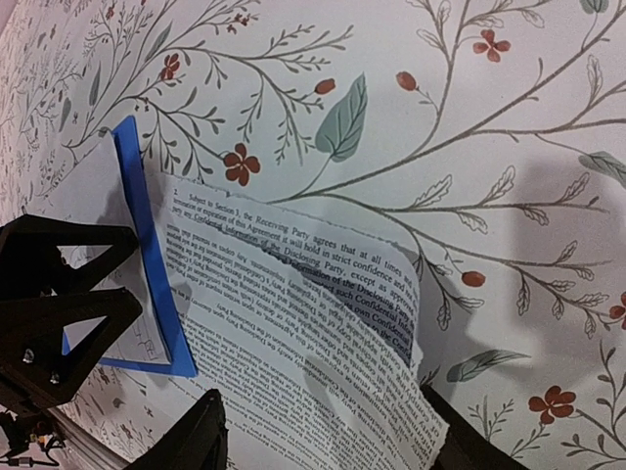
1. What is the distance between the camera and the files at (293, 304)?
13 centimeters
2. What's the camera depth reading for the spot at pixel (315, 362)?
13 centimeters
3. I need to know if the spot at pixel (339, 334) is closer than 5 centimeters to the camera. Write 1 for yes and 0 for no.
0
